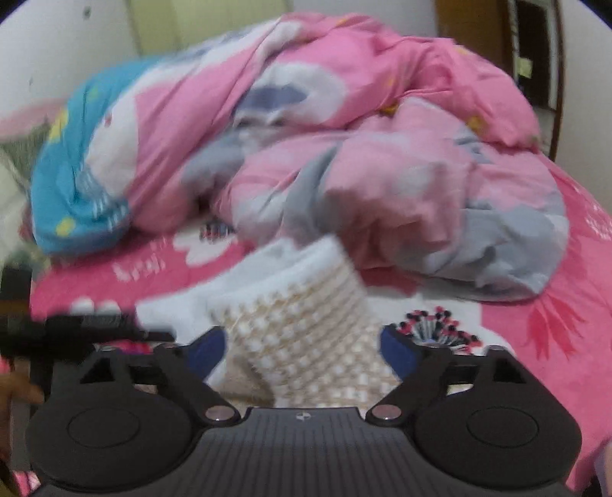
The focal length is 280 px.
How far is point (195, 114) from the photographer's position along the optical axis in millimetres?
406

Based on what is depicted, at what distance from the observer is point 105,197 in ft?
1.410

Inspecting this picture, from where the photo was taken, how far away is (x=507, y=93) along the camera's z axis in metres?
0.428

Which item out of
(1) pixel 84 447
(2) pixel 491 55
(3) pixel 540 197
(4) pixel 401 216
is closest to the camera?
(1) pixel 84 447

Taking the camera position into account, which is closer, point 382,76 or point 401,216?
point 401,216

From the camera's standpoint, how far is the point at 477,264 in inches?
10.09

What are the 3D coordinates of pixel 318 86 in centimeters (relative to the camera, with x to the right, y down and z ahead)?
(3.3, -31.7, 44.5)

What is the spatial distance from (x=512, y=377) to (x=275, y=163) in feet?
1.212

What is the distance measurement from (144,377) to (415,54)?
0.700 meters

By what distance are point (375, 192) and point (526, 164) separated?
0.442 meters

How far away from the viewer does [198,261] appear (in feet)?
1.467

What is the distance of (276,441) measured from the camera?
4.9cm

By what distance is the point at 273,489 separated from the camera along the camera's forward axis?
0.120ft

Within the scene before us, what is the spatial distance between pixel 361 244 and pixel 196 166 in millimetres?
307

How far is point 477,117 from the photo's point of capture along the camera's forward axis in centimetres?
47.2

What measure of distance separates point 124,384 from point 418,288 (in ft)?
1.106

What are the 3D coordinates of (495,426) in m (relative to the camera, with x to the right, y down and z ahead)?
(0.042, 0.035, 0.044)

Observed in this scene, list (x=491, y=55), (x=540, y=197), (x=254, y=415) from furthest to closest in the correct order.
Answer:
(x=491, y=55), (x=540, y=197), (x=254, y=415)

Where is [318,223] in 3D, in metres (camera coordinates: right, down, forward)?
(0.019, -0.041, 0.293)

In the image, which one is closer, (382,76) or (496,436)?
(496,436)

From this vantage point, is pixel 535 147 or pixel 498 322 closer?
pixel 498 322

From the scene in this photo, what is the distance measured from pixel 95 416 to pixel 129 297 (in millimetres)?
435

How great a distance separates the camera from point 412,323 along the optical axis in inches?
12.21
